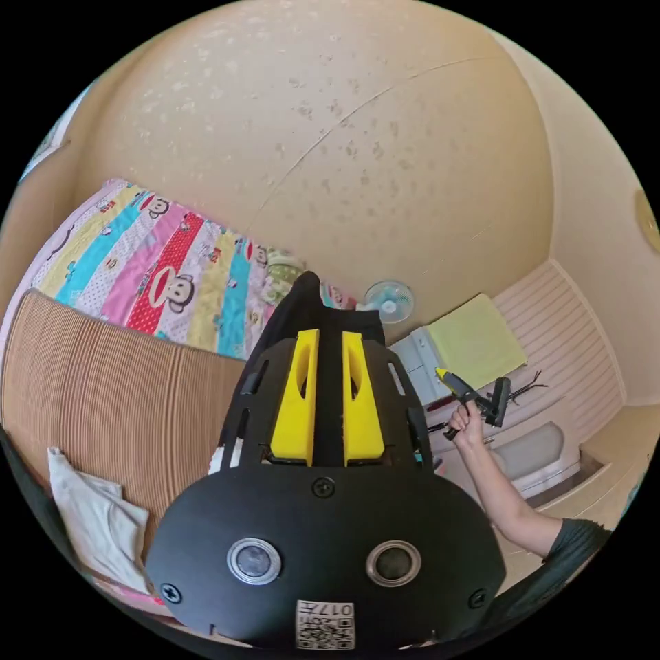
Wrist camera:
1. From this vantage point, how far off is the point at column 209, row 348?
about 0.67 m
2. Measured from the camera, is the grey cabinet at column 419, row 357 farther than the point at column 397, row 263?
yes
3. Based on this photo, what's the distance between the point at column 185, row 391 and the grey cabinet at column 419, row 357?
about 2.54 m
